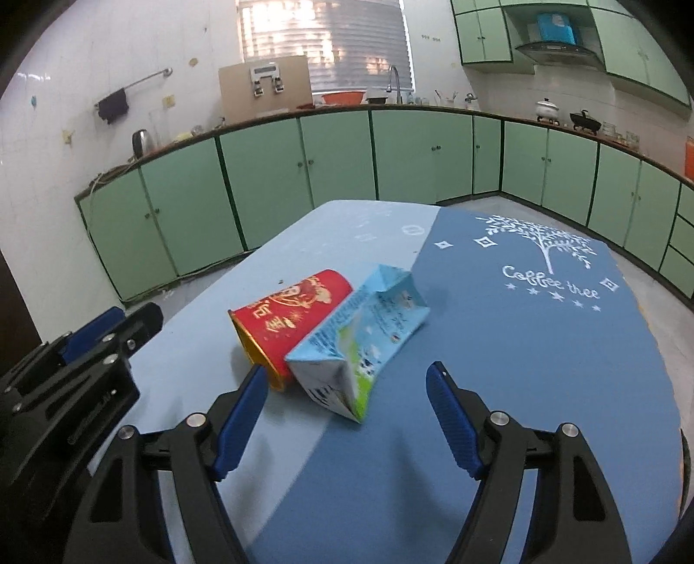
Operator: Any idea how far the two-tone blue tablecloth at (542, 369) is from the crushed light-blue milk carton at (360, 334)?
Robot: Close to 14.6 centimetres.
Operator: Which has the larger distance to the camera, the crushed light-blue milk carton at (360, 334) or point (285, 160)?
Robot: Point (285, 160) sits farther back.
Operator: Seen from the camera, which is farther off, the two-tone blue tablecloth at (542, 369) or point (289, 110)?
Robot: Point (289, 110) is farther.
Operator: Depth estimate for point (319, 166), please.
Robot: Close to 138.4 centimetres.
Operator: Depth to point (513, 470), please.
Robot: Its depth is about 4.9 centimetres.
Operator: Find the distance between point (164, 229) and the camera.
Robot: I'd estimate 116.4 centimetres.
